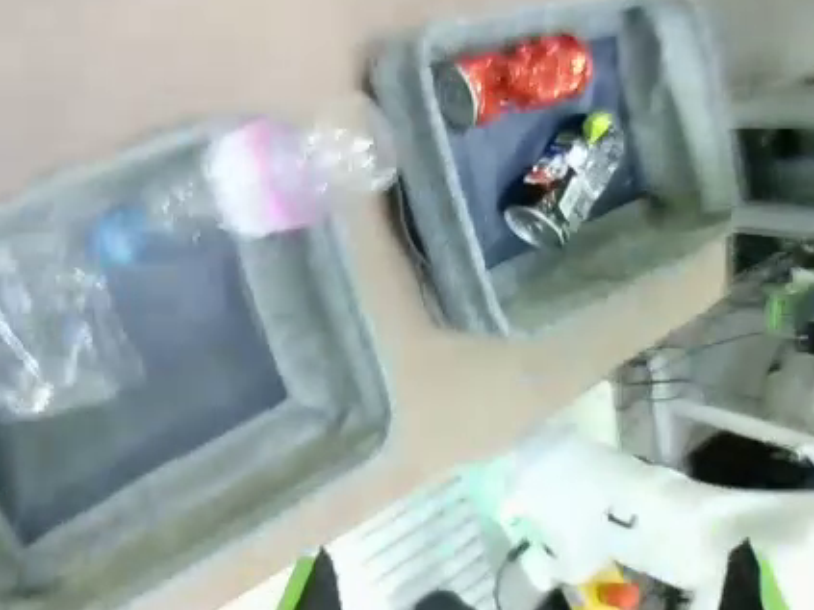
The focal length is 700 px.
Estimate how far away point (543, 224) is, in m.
0.512
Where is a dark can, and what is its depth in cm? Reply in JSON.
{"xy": [555, 197], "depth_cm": 51.3}
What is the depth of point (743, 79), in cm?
209.8
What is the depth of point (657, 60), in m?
0.542
